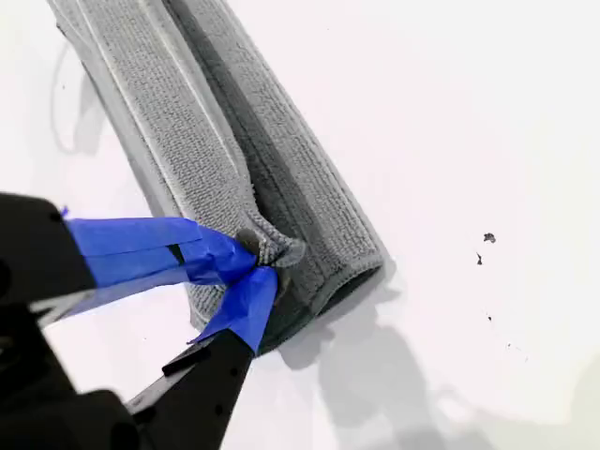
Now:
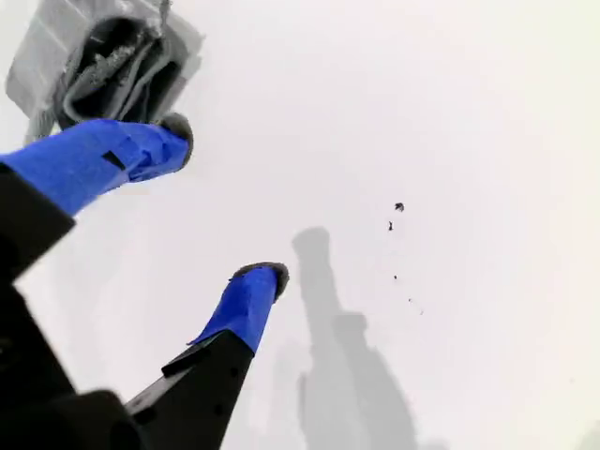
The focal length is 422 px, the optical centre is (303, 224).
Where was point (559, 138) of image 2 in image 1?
out of view
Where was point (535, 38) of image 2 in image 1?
out of view
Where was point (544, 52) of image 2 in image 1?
out of view
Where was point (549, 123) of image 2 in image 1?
out of view
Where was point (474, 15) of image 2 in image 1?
out of view
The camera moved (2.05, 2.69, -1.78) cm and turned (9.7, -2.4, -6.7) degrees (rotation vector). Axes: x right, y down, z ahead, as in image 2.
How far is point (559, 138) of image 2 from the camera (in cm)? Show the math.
In image 1: out of view, so can't triangulate
Depth ≈ 13.7 cm
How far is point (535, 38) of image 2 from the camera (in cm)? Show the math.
In image 1: out of view, so can't triangulate
Depth ≈ 14.1 cm
